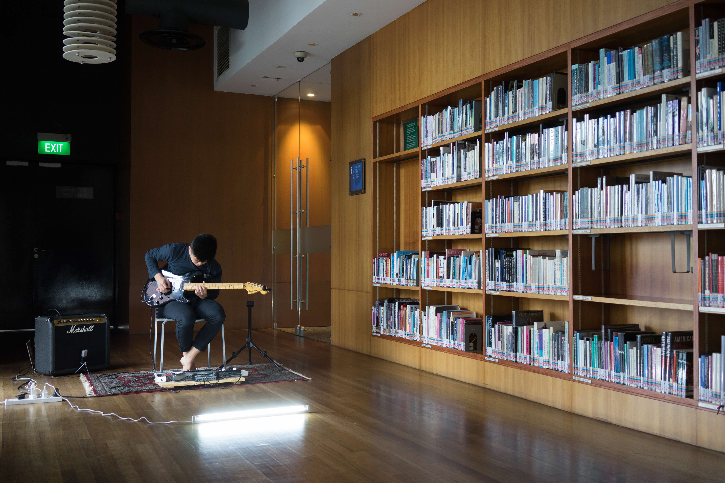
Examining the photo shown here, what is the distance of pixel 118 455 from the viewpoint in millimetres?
3037

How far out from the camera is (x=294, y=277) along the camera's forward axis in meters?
8.45

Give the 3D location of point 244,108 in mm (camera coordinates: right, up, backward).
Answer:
(-1756, 1978, -8945)

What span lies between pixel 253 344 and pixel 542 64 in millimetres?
3415

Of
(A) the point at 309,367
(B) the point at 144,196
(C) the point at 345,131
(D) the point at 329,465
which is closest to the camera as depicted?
(D) the point at 329,465

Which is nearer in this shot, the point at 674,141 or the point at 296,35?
the point at 674,141

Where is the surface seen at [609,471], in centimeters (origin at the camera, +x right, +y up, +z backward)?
(115, -107, -280)

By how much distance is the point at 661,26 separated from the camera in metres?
3.52

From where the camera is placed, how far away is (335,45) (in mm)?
6746

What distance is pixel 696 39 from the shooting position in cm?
316

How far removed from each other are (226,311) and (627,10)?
666 centimetres

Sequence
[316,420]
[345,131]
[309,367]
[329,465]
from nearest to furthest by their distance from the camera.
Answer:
1. [329,465]
2. [316,420]
3. [309,367]
4. [345,131]

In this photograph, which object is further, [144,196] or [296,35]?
[144,196]

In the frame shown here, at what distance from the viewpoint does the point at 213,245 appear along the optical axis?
490cm

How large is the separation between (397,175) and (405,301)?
137 centimetres

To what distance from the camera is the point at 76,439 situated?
3.29 meters

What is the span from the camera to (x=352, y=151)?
670 cm

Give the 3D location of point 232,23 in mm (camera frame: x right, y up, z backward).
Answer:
(-1558, 2616, -7219)

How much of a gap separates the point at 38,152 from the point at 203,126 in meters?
2.20

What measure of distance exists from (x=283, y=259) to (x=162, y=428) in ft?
17.7

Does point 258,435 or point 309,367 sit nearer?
point 258,435

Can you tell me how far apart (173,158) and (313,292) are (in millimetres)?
2729

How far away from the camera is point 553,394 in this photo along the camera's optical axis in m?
4.05
